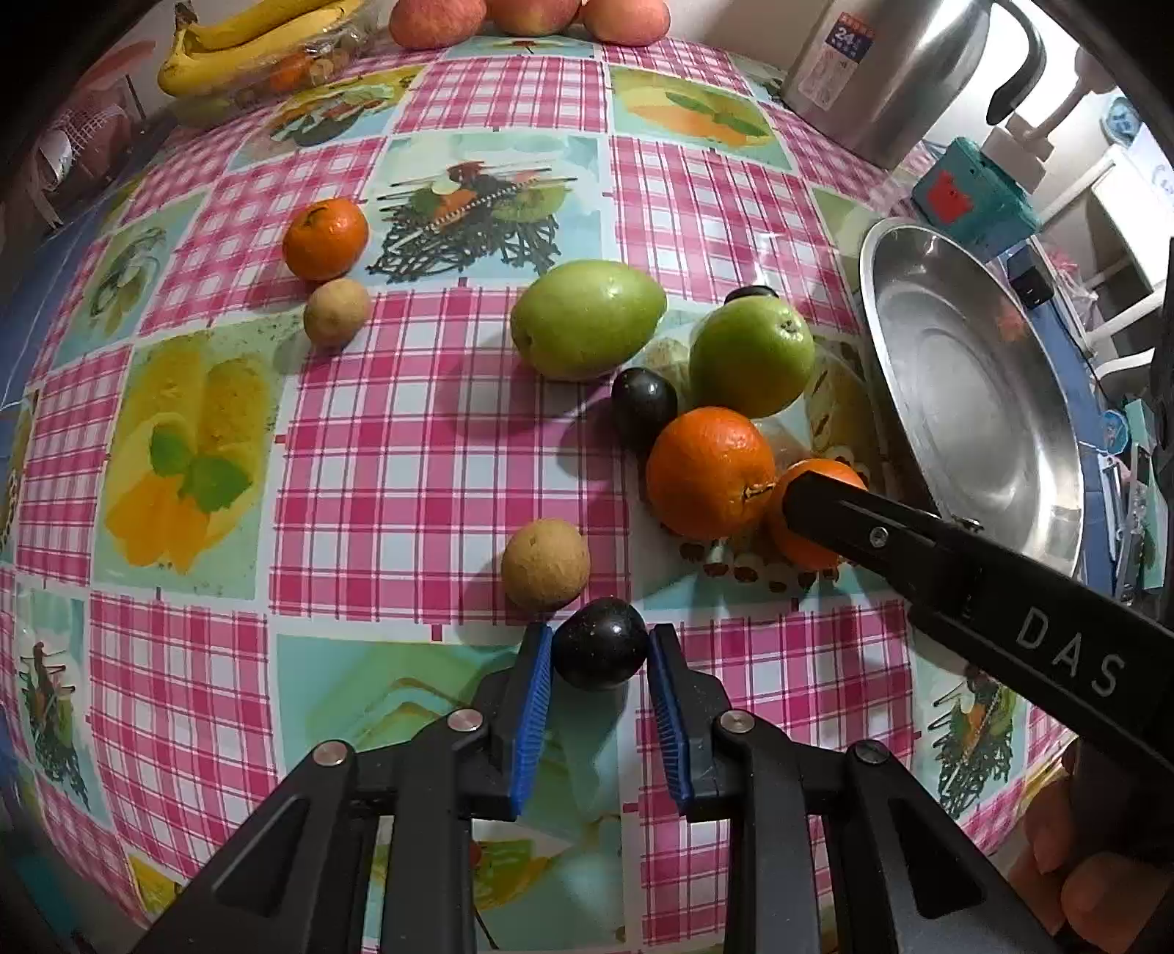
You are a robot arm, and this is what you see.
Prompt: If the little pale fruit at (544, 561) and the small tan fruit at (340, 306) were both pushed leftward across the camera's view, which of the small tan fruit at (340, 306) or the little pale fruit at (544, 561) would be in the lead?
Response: The small tan fruit.

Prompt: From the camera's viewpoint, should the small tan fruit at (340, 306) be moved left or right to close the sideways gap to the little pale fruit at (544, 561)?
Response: Right.

